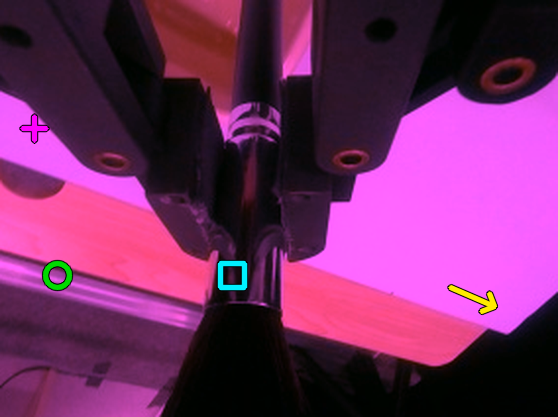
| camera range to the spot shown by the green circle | 1.296 meters |
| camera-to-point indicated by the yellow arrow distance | 0.495 meters |
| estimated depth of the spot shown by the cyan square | 0.088 meters |
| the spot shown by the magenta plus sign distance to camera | 0.295 meters |
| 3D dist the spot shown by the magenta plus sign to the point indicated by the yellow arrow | 0.498 meters |
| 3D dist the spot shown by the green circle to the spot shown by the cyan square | 1.387 meters |
